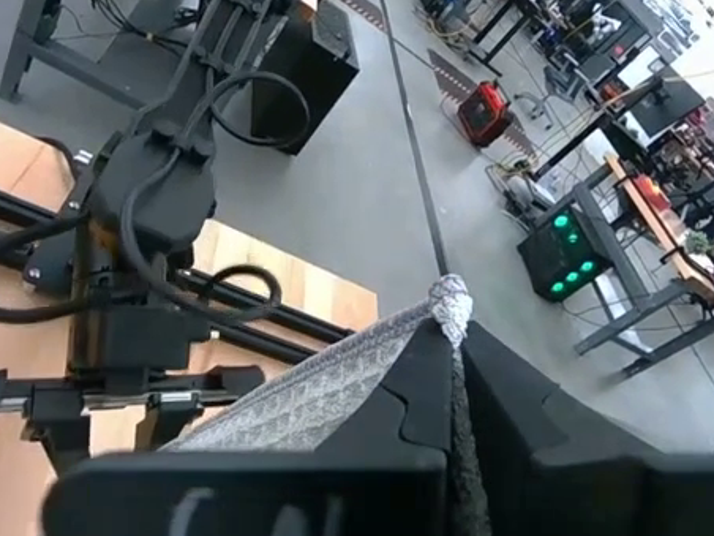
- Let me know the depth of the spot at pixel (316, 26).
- approximately 2.27 m
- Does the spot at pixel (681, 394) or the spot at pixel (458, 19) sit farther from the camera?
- the spot at pixel (458, 19)
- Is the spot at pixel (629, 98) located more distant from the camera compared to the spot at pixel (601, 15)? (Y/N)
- N
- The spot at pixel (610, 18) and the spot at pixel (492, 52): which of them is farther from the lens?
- the spot at pixel (492, 52)
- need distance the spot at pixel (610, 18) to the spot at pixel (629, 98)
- approximately 1.76 m
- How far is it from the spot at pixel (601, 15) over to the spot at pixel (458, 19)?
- approximately 1.61 m
